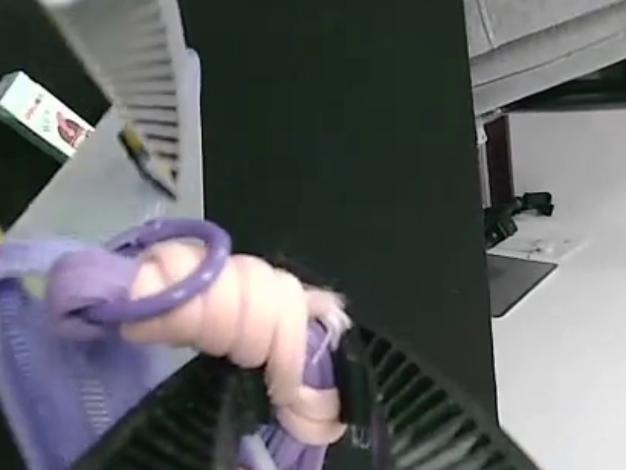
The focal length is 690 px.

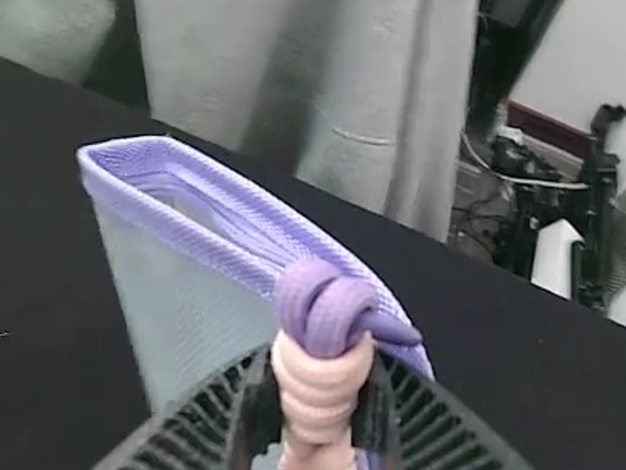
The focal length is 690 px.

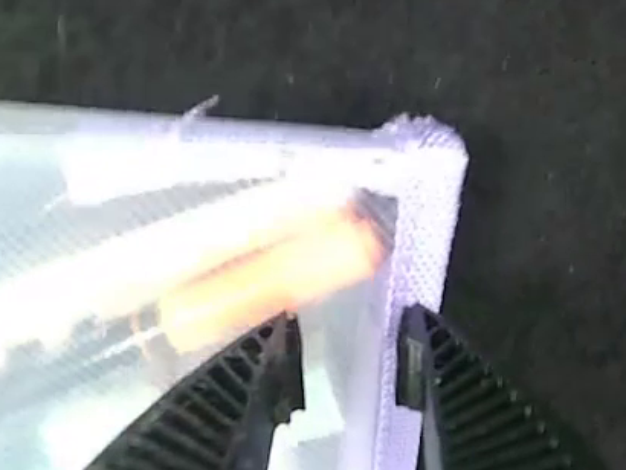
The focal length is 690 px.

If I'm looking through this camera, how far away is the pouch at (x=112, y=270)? 152 millimeters
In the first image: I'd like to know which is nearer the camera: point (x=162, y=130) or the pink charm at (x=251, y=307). the pink charm at (x=251, y=307)
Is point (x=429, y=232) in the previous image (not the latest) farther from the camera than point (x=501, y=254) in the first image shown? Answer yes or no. no
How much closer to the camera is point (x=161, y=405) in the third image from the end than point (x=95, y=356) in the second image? 322 millimeters
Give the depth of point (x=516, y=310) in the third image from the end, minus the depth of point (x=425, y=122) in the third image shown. 1195 millimeters
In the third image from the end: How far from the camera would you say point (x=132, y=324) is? 106 millimeters
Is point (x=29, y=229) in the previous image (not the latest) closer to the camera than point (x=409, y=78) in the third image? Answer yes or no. no
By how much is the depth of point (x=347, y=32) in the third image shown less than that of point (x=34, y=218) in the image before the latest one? 347 millimeters
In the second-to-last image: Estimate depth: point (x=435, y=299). 504 millimeters
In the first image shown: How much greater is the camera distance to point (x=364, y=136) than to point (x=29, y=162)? 159 millimeters
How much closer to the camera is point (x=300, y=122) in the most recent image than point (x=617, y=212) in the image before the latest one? 1303 millimeters
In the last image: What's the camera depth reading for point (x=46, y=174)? 143 millimeters
